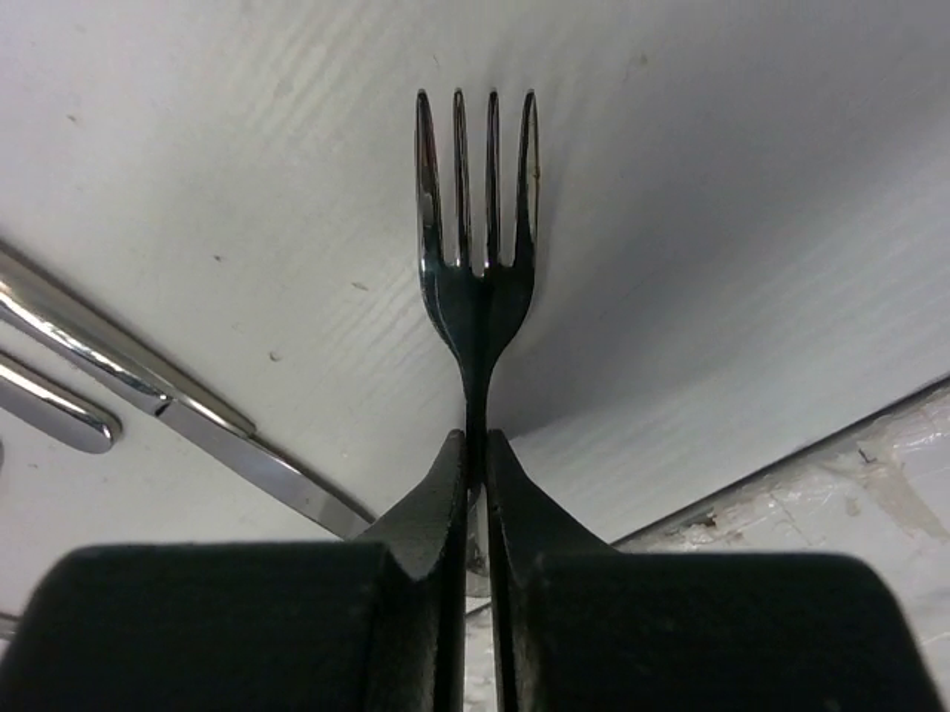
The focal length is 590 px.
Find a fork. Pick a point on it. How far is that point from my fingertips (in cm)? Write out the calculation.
Where the fingertips would meet: at (481, 435), depth ≈ 14.9 cm
Fork: at (477, 310), depth ≈ 12.0 cm
Ahead = object depth − fingertip depth = 12.0 − 14.9 = -2.9 cm
Right of the fingertips ≈ -0.1 cm
Down from the fingertips ≈ -2.9 cm
Distance = √(ahead² + right² + down²) = √((-2.9)² + (-0.1)² + (-2.9)²) = 4.1 cm
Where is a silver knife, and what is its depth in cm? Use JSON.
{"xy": [37, 304], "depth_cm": 14.0}
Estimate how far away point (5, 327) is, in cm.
15.0
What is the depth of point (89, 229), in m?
0.13
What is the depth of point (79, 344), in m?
0.15
